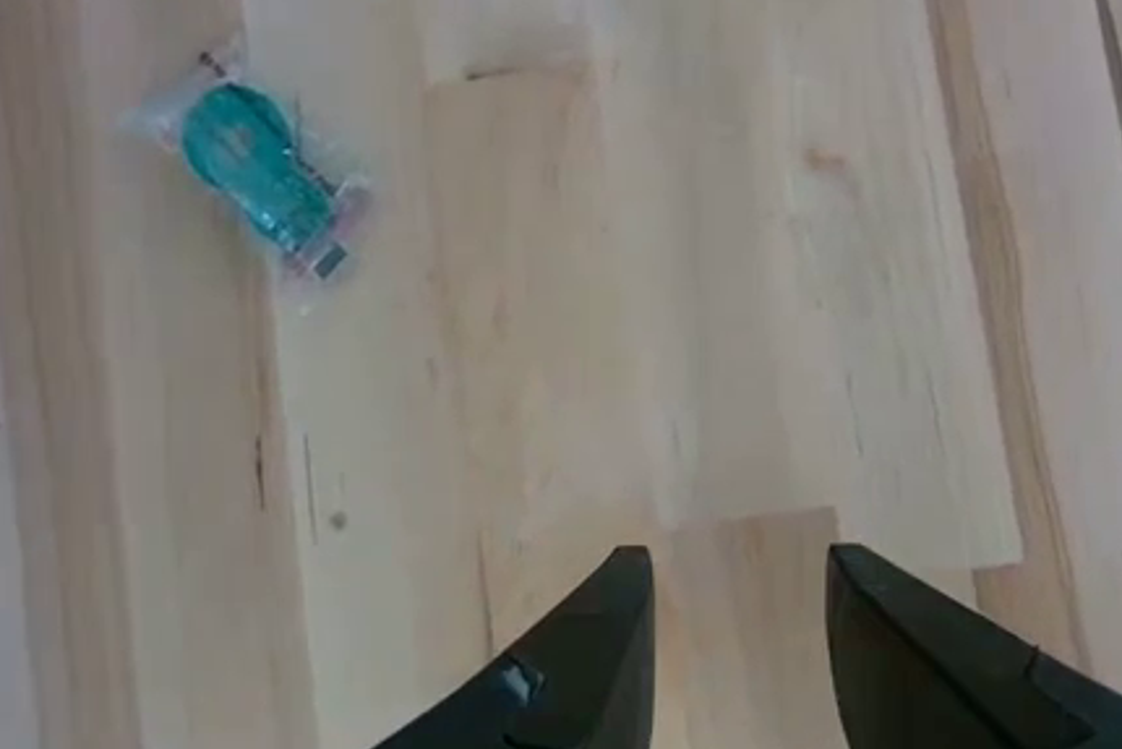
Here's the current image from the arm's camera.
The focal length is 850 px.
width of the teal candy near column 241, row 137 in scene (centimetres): 2.2
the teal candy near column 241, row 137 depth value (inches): 8.1
